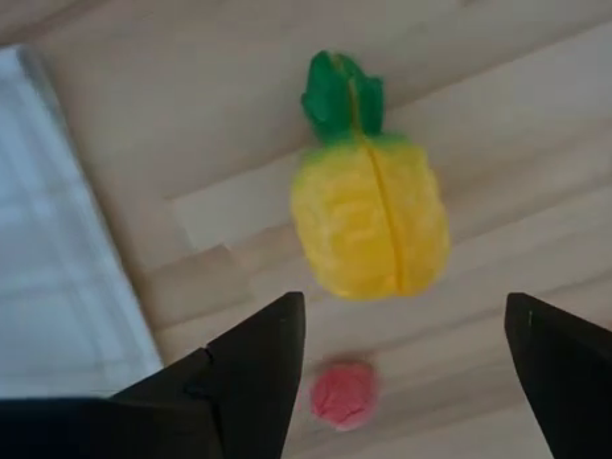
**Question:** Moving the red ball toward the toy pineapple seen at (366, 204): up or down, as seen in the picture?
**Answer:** up

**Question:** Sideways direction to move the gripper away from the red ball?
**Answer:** right

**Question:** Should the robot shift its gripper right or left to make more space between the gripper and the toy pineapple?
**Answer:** right

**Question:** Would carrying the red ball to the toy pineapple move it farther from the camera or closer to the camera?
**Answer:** closer

